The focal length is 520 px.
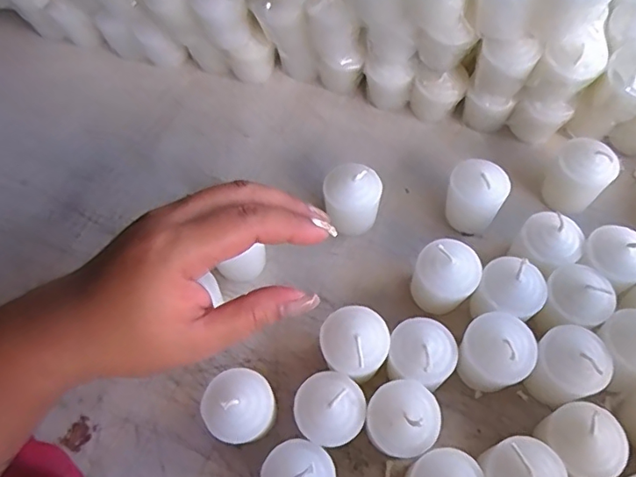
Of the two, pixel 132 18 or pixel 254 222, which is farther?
pixel 132 18

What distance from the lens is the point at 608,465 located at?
0.258 m

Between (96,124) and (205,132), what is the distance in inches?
3.54

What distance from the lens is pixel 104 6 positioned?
0.414 m

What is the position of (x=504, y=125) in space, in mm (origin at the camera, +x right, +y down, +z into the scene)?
(146, -88, 409)

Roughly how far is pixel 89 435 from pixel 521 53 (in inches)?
14.04

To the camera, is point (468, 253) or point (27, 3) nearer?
point (468, 253)

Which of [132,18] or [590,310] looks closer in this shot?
[590,310]

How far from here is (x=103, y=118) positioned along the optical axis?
42.0cm

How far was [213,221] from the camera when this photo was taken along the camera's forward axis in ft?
0.751

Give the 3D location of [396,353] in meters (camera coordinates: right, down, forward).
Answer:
(0.044, 0.064, 0.292)

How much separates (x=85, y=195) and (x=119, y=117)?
0.071m

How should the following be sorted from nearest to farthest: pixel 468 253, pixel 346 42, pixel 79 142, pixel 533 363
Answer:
pixel 533 363
pixel 468 253
pixel 346 42
pixel 79 142

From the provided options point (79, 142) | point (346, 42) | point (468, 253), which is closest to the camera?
point (468, 253)

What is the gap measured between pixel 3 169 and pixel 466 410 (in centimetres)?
37.4

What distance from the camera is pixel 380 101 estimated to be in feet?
1.352

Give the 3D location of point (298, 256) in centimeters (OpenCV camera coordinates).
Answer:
(-1.3, 1.2, 36.1)

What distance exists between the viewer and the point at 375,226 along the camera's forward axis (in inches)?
14.40

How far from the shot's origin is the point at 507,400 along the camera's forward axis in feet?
1.025

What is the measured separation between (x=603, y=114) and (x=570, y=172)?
53 millimetres

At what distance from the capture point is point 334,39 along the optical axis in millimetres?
373

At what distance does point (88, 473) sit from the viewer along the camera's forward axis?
30.3cm

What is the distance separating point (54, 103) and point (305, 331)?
0.285m
